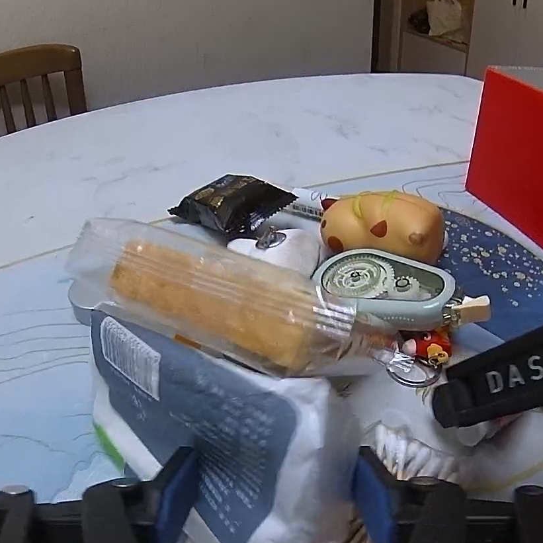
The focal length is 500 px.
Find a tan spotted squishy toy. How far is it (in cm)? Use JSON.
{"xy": [398, 223], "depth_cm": 25.6}
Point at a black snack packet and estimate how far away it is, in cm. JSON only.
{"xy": [233, 205], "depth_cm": 29.5}
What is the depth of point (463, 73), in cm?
234.3
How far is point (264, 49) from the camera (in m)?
1.155
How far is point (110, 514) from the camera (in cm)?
8.7
